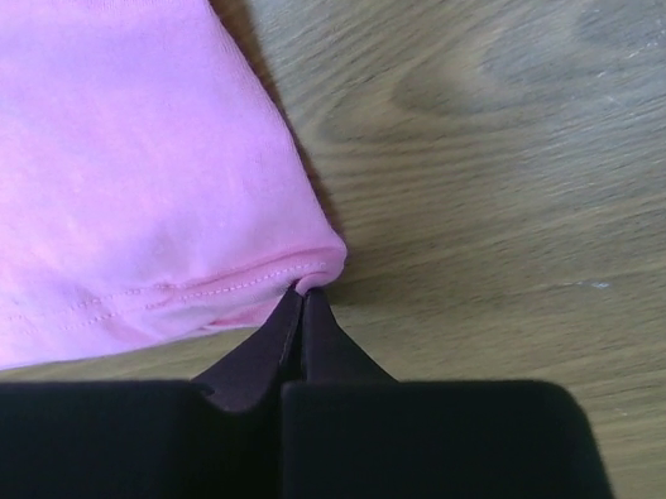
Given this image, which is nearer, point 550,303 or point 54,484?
point 54,484

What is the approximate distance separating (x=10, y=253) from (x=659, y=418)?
0.686 ft

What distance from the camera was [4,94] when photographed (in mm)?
129

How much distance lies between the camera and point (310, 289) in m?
0.14

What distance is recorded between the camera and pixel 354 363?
8.9 cm

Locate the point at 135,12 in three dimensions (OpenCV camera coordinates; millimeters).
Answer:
(-47, -56, 113)

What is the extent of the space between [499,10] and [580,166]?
41mm

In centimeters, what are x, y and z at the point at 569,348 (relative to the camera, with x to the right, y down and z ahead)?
(6.9, 2.9, 14.6)

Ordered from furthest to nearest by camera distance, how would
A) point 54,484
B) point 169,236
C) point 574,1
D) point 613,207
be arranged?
1. point 169,236
2. point 613,207
3. point 574,1
4. point 54,484

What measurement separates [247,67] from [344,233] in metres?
0.05

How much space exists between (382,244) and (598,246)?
5.6 centimetres

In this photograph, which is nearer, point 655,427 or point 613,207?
point 613,207

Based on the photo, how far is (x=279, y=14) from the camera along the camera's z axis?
0.364 ft

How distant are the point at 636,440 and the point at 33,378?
217 mm

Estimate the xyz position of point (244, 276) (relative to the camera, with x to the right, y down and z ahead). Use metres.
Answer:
(-0.026, 0.008, 0.147)

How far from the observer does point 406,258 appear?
0.14 metres

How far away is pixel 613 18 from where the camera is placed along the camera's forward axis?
0.332 ft

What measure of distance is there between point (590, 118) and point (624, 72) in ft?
0.04

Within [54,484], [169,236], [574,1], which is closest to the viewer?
[54,484]

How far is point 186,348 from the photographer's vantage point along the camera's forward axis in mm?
171

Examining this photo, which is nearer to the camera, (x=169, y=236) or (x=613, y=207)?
(x=613, y=207)

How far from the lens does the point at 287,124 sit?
0.12 metres

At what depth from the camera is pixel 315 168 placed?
0.13 m
